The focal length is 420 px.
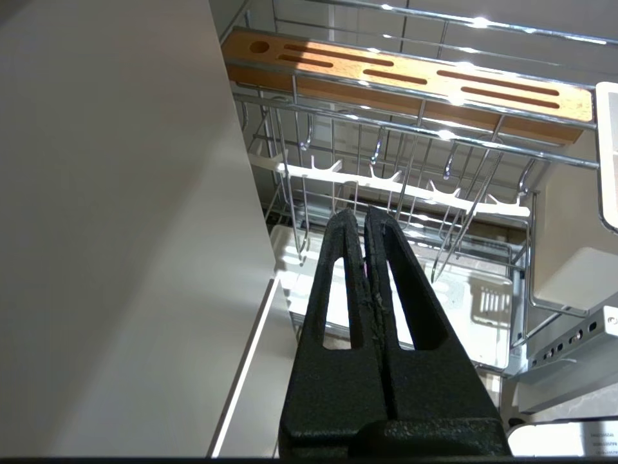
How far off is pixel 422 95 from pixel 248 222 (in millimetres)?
195

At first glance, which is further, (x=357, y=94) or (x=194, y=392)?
(x=357, y=94)

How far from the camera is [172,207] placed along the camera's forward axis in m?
0.228

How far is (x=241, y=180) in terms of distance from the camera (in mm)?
312

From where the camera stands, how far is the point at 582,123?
0.351m

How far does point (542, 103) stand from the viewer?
0.367m

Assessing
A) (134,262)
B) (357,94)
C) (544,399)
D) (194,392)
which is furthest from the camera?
(544,399)

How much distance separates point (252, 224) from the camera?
0.358m

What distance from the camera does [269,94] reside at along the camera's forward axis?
17.22 inches

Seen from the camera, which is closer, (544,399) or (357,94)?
(357,94)

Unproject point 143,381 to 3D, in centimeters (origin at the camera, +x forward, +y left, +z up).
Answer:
(22.8, 8.9, -8.1)

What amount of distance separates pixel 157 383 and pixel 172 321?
1.38 inches

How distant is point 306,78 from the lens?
40.6 cm

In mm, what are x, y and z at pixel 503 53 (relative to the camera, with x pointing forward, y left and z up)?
(548, -255, 235)

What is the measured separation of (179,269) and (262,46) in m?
0.281

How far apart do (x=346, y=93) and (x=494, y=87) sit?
5.32 inches

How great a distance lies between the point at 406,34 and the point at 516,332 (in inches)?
19.10

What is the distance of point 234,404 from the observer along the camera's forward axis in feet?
1.251

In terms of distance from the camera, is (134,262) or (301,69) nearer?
(134,262)

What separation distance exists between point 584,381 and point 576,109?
34.5 centimetres

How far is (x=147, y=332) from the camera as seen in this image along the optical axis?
0.224 meters

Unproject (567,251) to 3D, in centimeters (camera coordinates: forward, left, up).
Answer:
(36.8, -23.0, -1.8)

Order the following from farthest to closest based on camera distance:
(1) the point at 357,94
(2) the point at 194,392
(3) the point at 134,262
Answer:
(1) the point at 357,94, (2) the point at 194,392, (3) the point at 134,262
